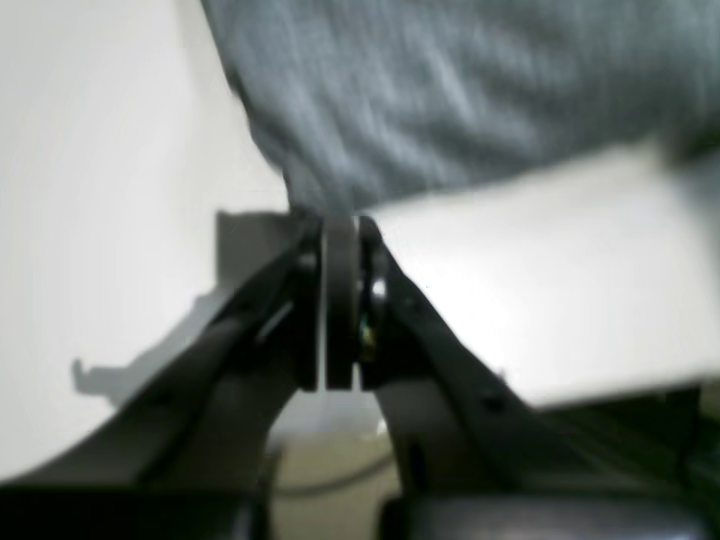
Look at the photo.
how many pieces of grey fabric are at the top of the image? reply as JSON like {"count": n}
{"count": 1}

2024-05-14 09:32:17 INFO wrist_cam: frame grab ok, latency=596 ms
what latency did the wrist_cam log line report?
596 ms

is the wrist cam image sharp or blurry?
It's blurry, with soft edges across the frame.

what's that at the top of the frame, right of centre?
It looks like a piece of dark grey cloth with a crumpled edge.

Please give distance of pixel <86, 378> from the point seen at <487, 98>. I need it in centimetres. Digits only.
20.0

